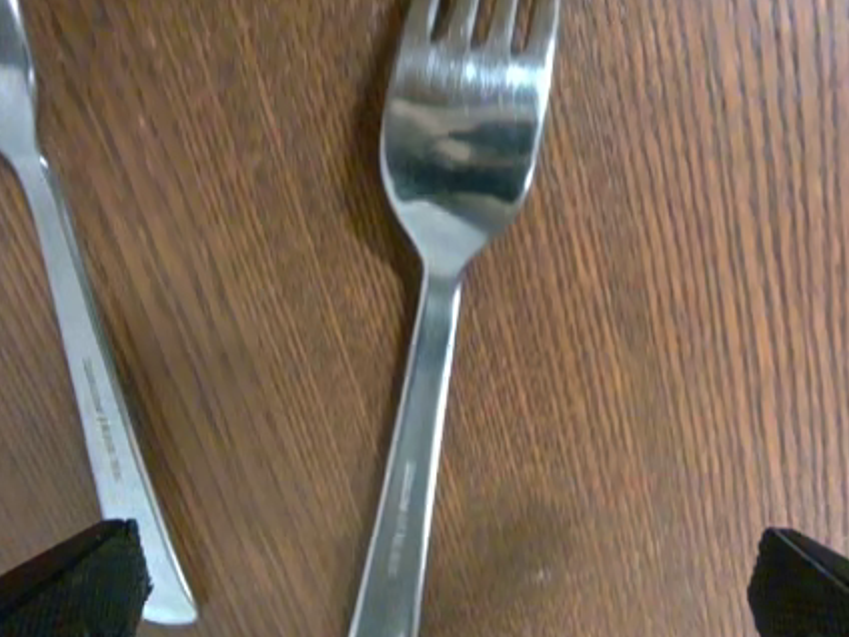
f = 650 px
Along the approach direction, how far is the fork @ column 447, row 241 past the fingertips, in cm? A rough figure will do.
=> Something like 5 cm.
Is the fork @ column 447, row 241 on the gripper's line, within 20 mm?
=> no
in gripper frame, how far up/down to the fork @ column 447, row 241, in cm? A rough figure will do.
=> Go 3 cm up.
